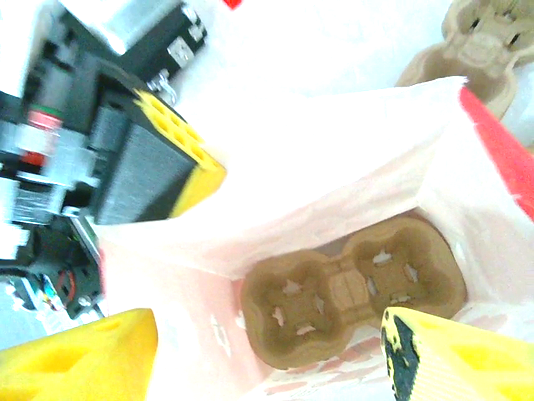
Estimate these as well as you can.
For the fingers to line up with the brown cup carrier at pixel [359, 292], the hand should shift 0.095 metres right.
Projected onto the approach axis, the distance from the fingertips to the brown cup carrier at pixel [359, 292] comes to 0.188 metres.
